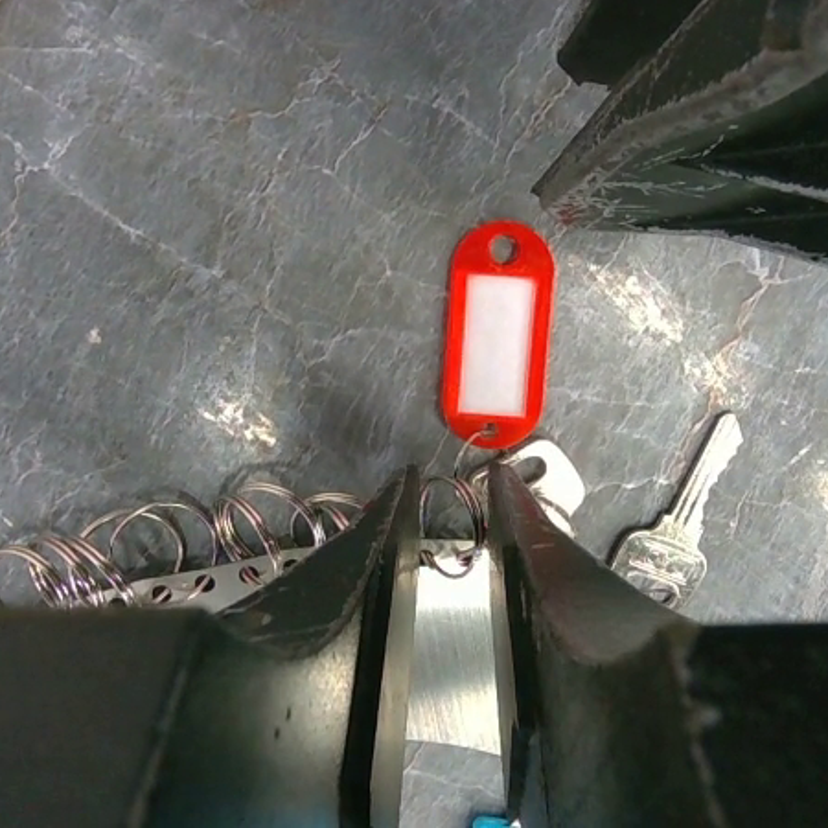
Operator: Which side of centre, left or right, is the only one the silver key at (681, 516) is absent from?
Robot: left
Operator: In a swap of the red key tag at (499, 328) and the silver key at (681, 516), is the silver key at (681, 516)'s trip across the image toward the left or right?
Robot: left
